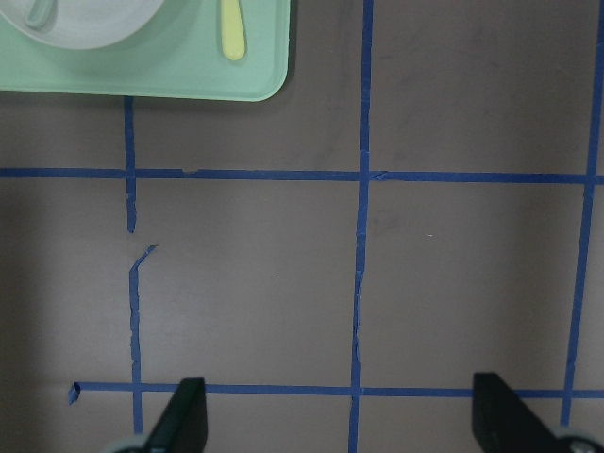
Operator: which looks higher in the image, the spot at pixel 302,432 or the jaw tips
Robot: The jaw tips.
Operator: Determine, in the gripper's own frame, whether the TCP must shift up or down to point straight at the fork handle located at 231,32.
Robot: Up.
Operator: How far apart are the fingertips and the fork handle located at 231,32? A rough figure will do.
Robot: 0.39 m.
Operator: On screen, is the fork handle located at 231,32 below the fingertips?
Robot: No.
